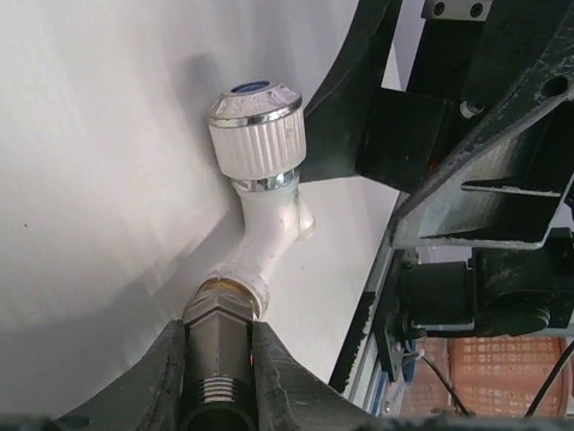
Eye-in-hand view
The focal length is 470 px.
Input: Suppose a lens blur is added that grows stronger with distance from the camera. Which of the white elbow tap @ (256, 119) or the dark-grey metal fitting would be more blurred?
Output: the white elbow tap
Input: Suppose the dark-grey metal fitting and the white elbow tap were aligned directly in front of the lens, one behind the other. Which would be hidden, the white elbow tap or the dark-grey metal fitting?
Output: the white elbow tap
